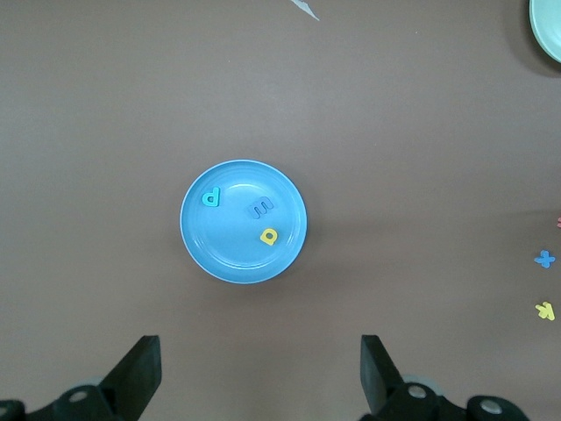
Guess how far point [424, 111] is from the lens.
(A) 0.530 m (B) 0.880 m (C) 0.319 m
(A)
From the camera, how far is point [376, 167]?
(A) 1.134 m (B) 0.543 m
(B)
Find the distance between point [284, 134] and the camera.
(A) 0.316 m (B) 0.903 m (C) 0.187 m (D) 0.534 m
(D)
